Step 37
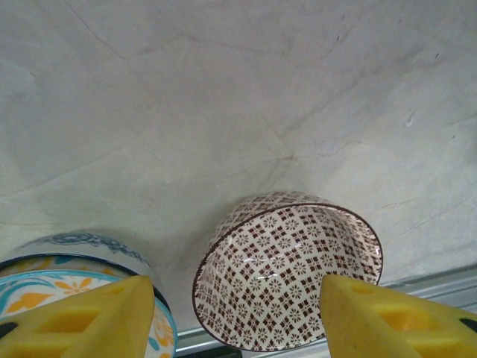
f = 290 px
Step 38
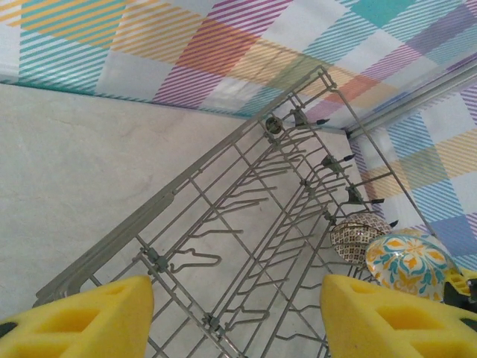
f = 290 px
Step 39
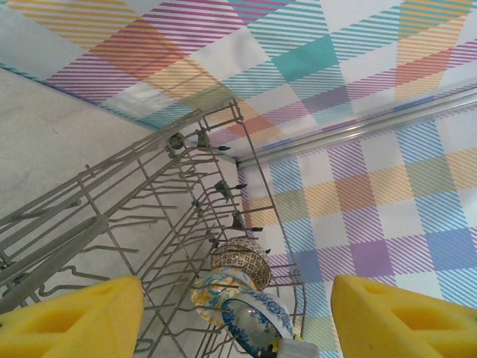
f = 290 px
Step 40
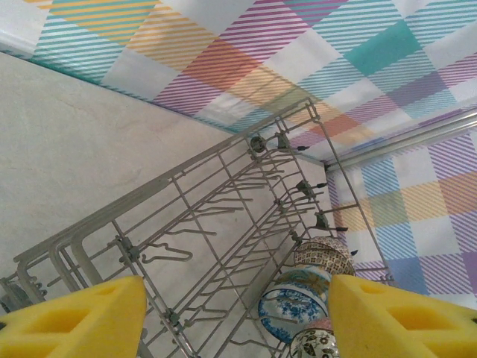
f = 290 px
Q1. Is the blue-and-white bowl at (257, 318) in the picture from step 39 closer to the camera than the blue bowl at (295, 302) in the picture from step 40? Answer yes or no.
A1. yes

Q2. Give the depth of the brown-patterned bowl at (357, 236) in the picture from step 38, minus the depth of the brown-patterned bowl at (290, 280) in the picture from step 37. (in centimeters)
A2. 25.6cm

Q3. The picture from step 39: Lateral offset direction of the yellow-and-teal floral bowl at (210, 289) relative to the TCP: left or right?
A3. left

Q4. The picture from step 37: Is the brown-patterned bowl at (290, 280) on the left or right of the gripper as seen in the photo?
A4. right

